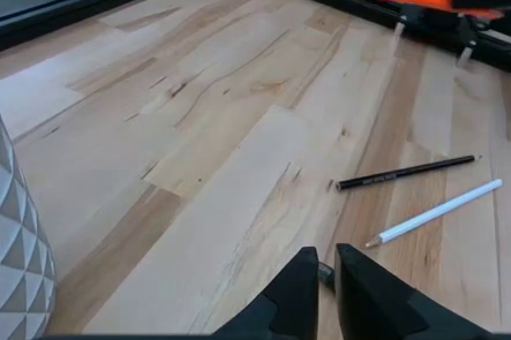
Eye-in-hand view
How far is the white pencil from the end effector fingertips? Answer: Looks like 21.0 cm.
